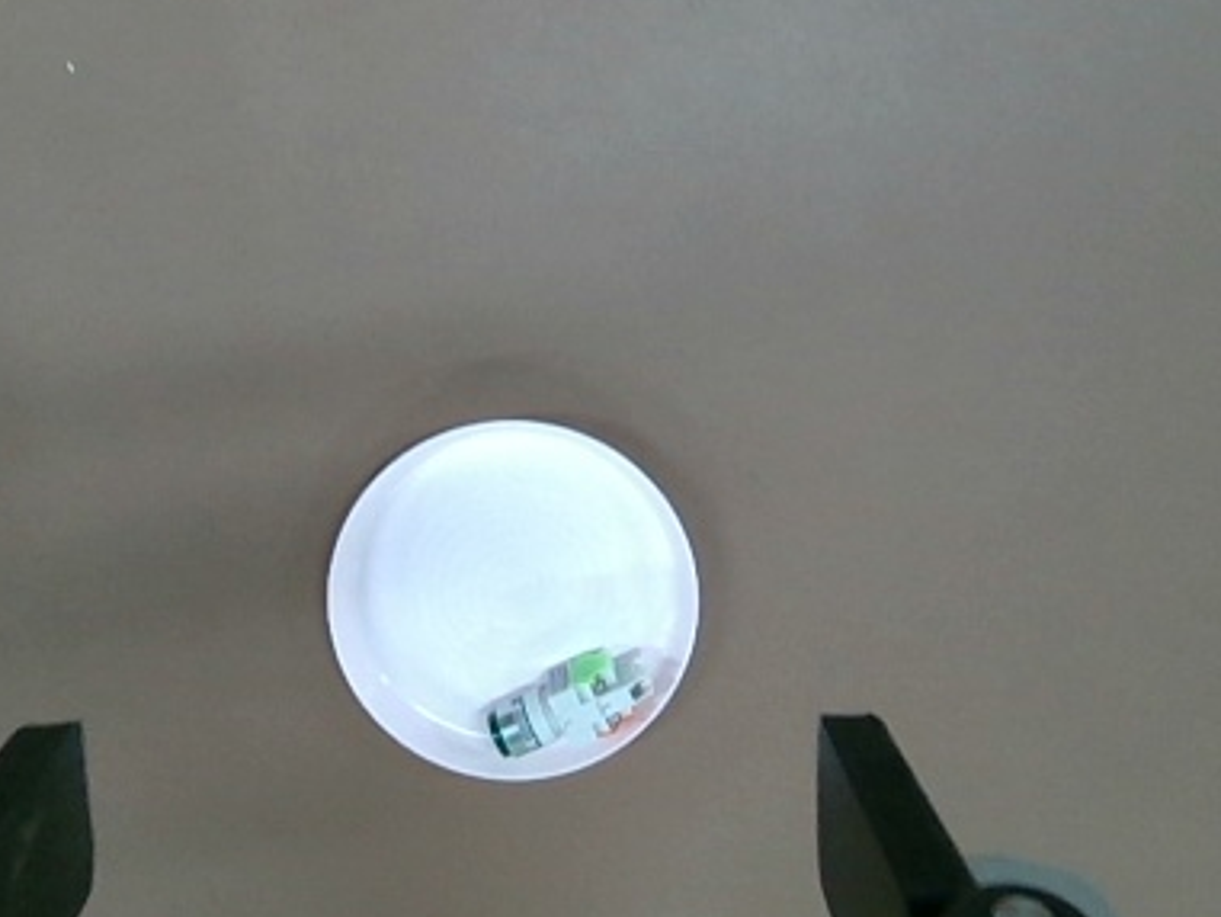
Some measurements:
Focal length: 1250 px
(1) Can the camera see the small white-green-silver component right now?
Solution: yes
